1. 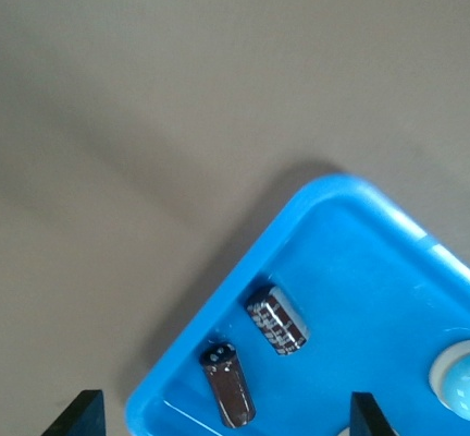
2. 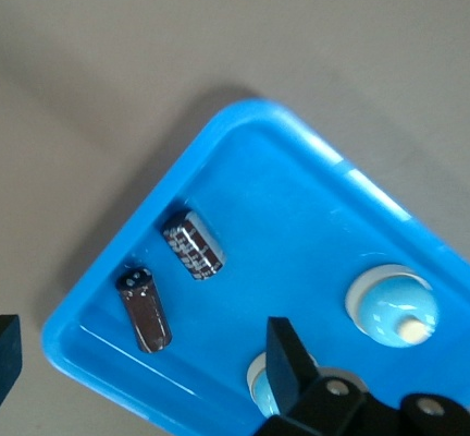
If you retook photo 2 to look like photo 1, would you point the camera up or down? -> Up.
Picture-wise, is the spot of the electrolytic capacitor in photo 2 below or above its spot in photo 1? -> Above.
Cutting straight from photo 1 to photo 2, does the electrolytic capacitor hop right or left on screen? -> Left.
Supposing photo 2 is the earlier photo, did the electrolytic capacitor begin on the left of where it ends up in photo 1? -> Yes.
